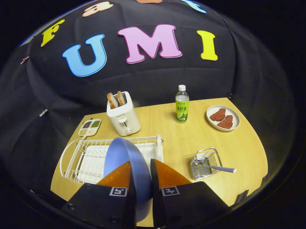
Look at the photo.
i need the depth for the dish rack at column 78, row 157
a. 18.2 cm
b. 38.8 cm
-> b. 38.8 cm
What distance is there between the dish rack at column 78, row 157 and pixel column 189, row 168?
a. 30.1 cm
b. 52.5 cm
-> b. 52.5 cm
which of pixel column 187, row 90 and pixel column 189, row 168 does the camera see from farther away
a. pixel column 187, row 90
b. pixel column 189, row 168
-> a. pixel column 187, row 90
